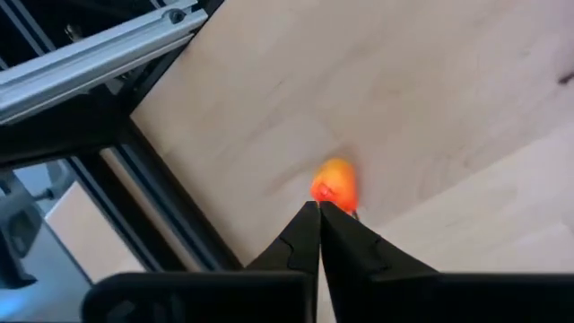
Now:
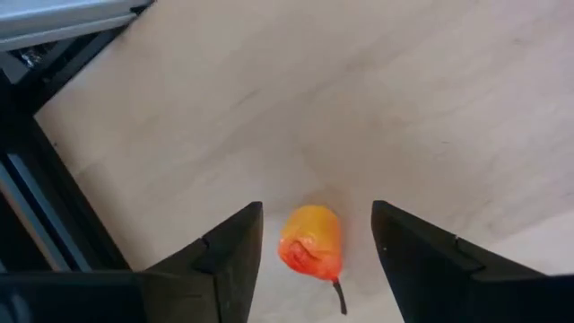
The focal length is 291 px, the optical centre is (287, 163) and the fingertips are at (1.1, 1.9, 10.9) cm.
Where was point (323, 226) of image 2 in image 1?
[341, 173]
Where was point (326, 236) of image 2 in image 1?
[343, 178]
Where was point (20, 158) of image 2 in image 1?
[128, 146]
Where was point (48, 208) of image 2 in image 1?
[154, 183]
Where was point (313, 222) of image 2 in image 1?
[333, 171]
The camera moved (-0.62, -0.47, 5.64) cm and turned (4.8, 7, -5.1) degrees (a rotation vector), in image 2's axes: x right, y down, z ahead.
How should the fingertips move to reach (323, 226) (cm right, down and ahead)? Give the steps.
Match in image 1: (341, 173)
Lens distortion: small
Corrected for the turn = (341, 173) rotated by (-4.8, -7, 5.1) degrees = (303, 200)
Disparity in y = 200 - 226 = -26 px
Pixels from centre = 200 - 163 = 37 px
Depth = (focal length * move down - pixels from centre * move ahead) / disparity = (291 * (-0.47) - 37 * 5.64) / (-26) = (-136.77 - 208.68) / (-26) = -345.45 / (-26) = 13.3 cm
Right of the camera = (x - centre x) * depth / focal length = (323 - 287) * 13.3 / 291 = 1.6 cm
Down from the camera = (y - centre y) * depth / focal length = (226 - 163) * 13.3 / 291 = 2.9 cm
From the fingertips = (right, down, depth) - fingertips = (1.6, 2.9, 13.3) - (1.1, 1.9, 10.9) = (0.5, 1.0, 2.4) cm
Between the fingers? no
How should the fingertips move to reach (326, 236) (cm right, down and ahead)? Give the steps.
Match in image 1: (343, 178)
Lens distortion: small
Corrected for the turn = (343, 178) rotated by (-4.8, -7, 5.1) degrees = (305, 206)
Disparity in y = 206 - 236 = -30 px
Pixels from centre = 206 - 163 = 43 px
Depth = (focal length * move down - pixels from centre * move ahead) / disparity = (291 * (-0.47) - 43 * 5.64) / (-30) = (-136.77 - 242.52) / (-30) = -379.29 / (-30) = 12.6 cm
Right of the camera = (x - centre x) * depth / focal length = (326 - 287) * 12.6 / 291 = 1.7 cm
Down from the camera = (y - centre y) * depth / focal length = (236 - 163) * 12.6 / 291 = 3.2 cm
From the fingertips = (right, down, depth) - fingertips = (1.7, 3.2, 12.6) - (1.1, 1.9, 10.9) = (0.6, 1.3, 1.7) cm
Between the fingers? no
